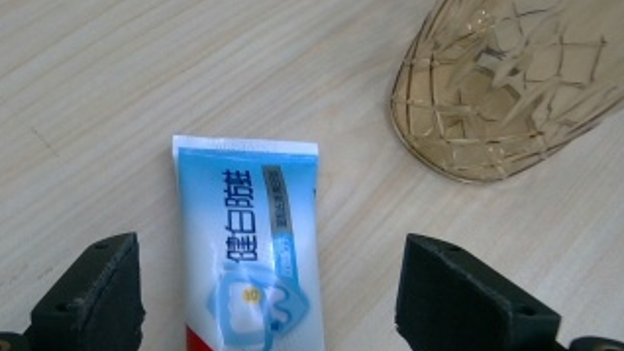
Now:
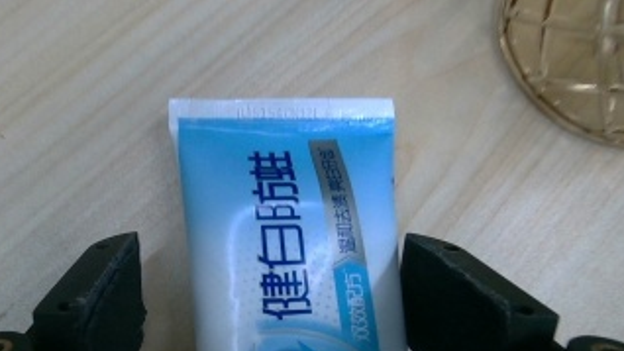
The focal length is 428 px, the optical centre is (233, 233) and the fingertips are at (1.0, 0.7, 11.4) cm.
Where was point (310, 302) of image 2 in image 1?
[257, 253]
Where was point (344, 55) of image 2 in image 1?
[288, 117]
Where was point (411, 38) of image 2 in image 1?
[332, 109]
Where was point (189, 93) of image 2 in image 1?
[186, 133]
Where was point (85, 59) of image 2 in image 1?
[117, 110]
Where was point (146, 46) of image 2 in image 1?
[158, 104]
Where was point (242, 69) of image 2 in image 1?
[220, 122]
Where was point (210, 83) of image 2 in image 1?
[199, 129]
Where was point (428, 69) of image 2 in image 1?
[343, 128]
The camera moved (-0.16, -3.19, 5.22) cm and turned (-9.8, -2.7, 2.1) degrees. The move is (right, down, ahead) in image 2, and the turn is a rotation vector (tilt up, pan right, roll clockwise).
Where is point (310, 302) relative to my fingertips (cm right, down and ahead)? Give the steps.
In image 1: (257, 253)
Lens distortion: small
Without the rotation = (257, 253) rotated by (9.8, 2.7, -2.1) degrees = (277, 178)
Disparity in y = 178 − 302 = -124 px
Pixels from centre = 178 − 233 = -55 px
Depth = (focal length × move down − pixels from centre × move ahead) / disparity = (428 × (-3.19) − (-55) × 5.22) / (-124) = (-1365.32 − (-287.1)) / (-124) = -1078.22 / (-124) = 8.7 cm
Right of the camera = (x − centre x) × depth / focal length = (310 − 233) × 8.7 / 428 = 1.6 cm
Down from the camera = (y − centre y) × depth / focal length = (302 − 233) × 8.7 / 428 = 1.4 cm
From the fingertips = (right, down, depth) − fingertips = (1.6, 1.4, 8.7) − (1.0, 0.7, 11.4) = (0.6, 0.7, -2.7) cm
If I closed now, would that point be between the fingertips? maybe
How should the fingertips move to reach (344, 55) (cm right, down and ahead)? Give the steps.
In image 1: (288, 117)
Lens distortion: small
Without the rotation = (288, 117) rotated by (9.8, 2.7, -2.1) degrees = (307, 30)
Disparity in x = 307 − 344 = -37 px
Pixels from centre = 307 − 233 = 74 px
Depth = (focal length × move right − pixels from centre × move ahead) / disparity = (428 × (-0.16) − 74 × 5.22) / (-37) = (-68.48 − 386.28) / (-37) = -454.76 / (-37) = 12.3 cm
Right of the camera = (x − centre x) × depth / focal length = (344 − 233) × 12.3 / 428 = 3.2 cm
Down from the camera = (y − centre y) × depth / focal length = (55 − 233) × 12.3 / 428 = -5.1 cm
From the fingertips = (right, down, depth) − fingertips = (3.2, -5.1, 12.3) − (1.0, 0.7, 11.4) = (2.2, -5.8, 0.9) cm
If I closed now, would that point be between the fingertips? no
